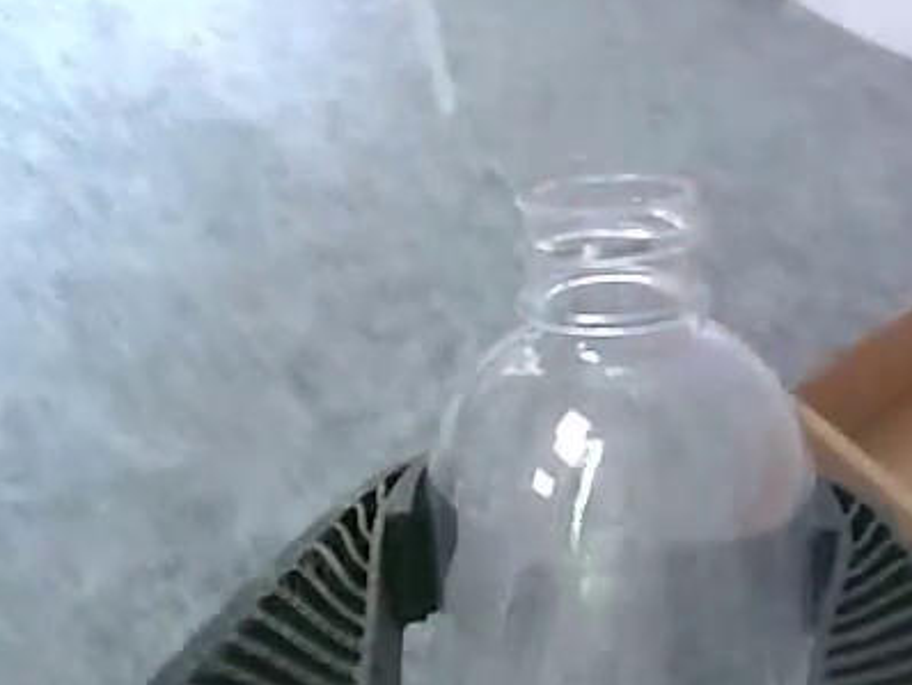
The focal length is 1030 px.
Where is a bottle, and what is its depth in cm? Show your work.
Pixel: (674, 638)
Opposite edges: (437, 507), (808, 501)
Size in the image = sqrt((808 - 437)^2 + (507 - 501)^2) = 371 px
True size ≈ 4.3 cm
Depth = focal length * true size / size in the image = 1030 * 4.3 / 371 = 11.9 cm
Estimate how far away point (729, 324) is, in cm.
36.3
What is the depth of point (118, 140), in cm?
39.2
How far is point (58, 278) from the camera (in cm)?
33.6
